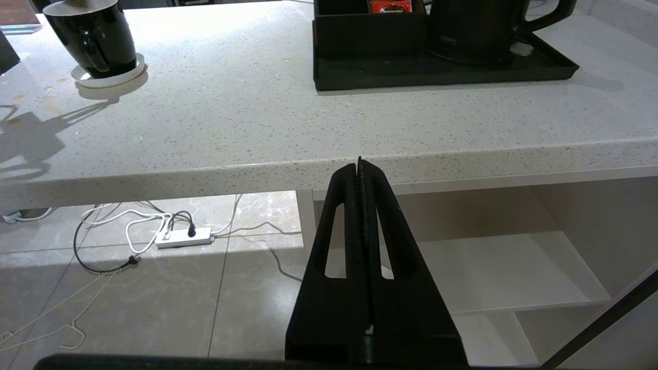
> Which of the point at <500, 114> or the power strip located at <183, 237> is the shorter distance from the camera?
point at <500, 114>
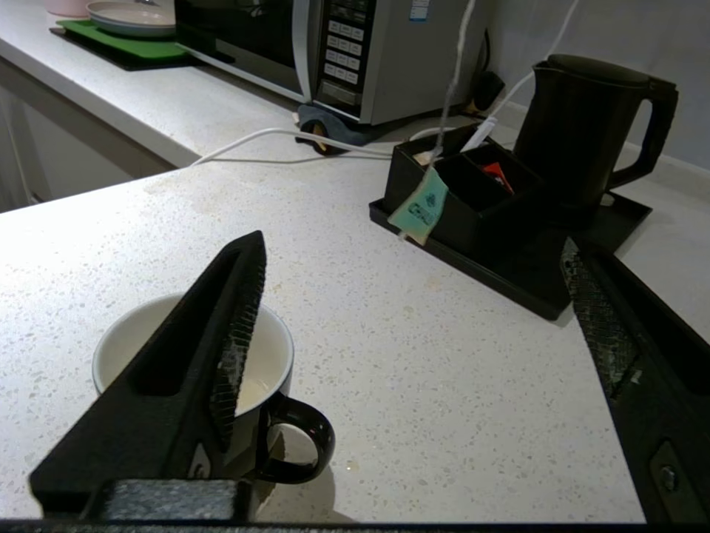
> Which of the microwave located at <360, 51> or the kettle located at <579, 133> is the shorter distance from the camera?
kettle
